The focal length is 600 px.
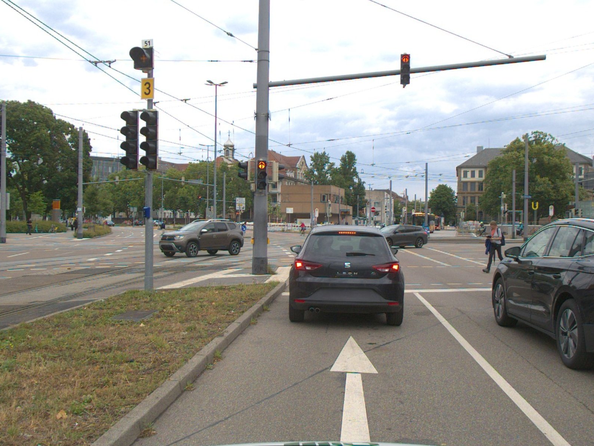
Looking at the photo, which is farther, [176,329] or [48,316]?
[48,316]

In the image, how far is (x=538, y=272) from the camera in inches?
307

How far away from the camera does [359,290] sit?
8.50 m

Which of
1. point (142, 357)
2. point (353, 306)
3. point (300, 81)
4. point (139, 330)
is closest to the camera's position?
point (142, 357)

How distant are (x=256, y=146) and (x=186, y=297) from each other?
7.45m

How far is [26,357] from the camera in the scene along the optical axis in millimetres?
6289

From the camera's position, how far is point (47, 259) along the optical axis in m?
24.8

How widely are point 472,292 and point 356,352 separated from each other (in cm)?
762

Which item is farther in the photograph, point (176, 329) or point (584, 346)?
point (176, 329)

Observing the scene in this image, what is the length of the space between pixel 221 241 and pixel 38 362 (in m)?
22.5

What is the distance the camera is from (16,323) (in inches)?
353

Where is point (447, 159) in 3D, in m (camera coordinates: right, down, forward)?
(9.96, -4.00, 39.69)

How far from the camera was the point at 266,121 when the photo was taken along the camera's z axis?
1740 centimetres

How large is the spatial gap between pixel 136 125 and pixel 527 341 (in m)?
7.80

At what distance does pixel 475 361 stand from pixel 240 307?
424cm

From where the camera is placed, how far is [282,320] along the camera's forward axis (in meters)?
9.11

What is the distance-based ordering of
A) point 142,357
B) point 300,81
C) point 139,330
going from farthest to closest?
point 300,81 > point 139,330 > point 142,357

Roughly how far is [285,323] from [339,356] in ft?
7.07

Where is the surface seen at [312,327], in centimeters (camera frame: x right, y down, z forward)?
(21, 143, 858)

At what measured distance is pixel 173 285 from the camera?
14183mm

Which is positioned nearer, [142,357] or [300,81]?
[142,357]

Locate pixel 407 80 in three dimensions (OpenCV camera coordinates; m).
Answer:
(3.17, -3.87, 17.11)

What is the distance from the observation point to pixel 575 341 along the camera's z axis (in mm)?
6610
